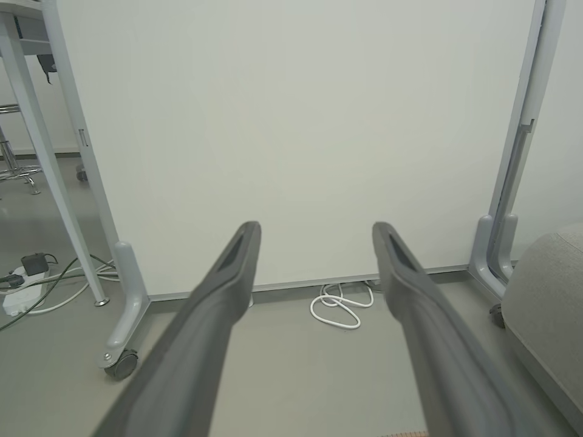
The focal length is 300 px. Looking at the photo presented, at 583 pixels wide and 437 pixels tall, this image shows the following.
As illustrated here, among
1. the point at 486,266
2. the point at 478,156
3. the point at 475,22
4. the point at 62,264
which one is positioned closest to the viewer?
the point at 475,22

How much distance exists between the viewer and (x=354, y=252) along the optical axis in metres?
0.82

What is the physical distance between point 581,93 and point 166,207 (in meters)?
1.07

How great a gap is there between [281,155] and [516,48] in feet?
1.95

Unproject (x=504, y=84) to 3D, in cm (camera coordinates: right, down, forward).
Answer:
(50.6, -31.9, 63.1)

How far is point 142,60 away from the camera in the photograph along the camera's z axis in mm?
603

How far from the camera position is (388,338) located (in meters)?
0.74

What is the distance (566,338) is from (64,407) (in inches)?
38.55

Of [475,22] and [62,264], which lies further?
[62,264]

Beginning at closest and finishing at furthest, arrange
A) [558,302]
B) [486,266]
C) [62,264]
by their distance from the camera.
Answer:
[558,302] → [486,266] → [62,264]

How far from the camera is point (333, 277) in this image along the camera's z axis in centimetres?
85.4

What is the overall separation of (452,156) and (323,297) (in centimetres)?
53.3

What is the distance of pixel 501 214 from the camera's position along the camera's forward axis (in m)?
0.79

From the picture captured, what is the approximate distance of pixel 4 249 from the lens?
137.9cm

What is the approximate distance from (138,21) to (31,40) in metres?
0.42

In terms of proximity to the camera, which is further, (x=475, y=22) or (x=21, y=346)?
(x=21, y=346)

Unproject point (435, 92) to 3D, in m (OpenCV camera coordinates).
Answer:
(0.332, -0.291, 0.637)

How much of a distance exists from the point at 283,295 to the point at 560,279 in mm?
689

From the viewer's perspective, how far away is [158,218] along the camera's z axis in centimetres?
75.3

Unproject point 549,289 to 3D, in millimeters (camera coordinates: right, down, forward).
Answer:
(463, 130, 476)

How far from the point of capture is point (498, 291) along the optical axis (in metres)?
0.76

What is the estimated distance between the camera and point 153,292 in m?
0.85
